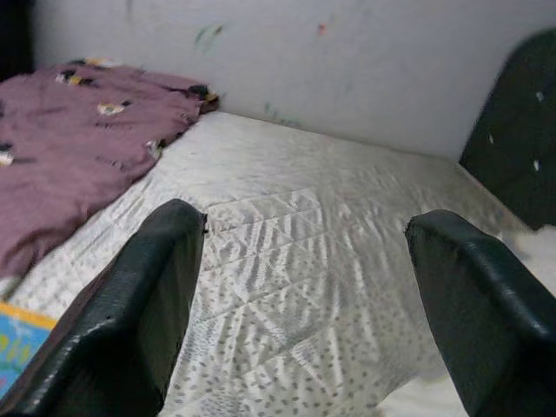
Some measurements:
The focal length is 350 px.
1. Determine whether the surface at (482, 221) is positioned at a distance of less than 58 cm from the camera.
nope
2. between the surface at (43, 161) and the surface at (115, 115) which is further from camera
the surface at (115, 115)
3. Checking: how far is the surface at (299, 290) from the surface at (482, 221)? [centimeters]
71.7 cm
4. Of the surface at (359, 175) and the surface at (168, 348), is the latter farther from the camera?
nope
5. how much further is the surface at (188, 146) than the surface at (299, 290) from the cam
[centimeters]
46.7 cm
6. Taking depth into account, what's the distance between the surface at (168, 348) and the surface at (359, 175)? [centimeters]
113.6 cm
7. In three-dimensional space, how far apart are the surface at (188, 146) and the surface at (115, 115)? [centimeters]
25.0 cm
